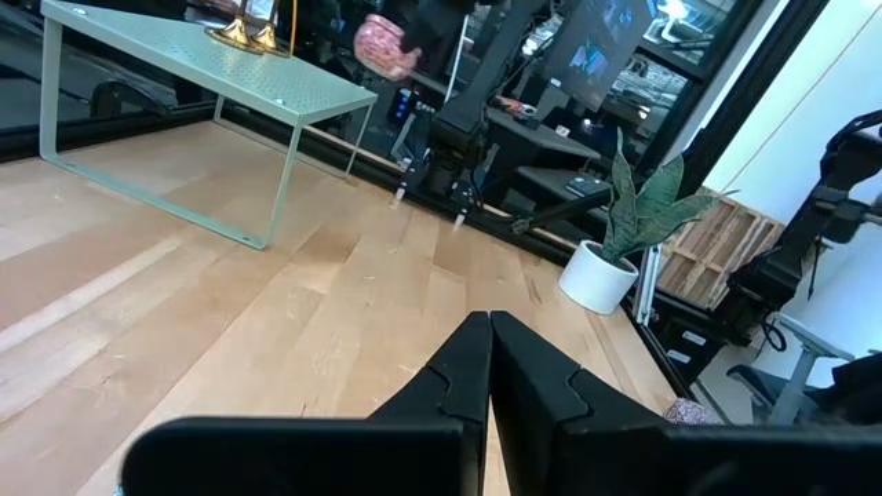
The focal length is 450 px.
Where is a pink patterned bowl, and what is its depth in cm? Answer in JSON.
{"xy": [378, 36], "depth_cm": 43.2}
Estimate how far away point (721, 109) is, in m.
0.725
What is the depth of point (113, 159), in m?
0.454
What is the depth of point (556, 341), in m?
0.519
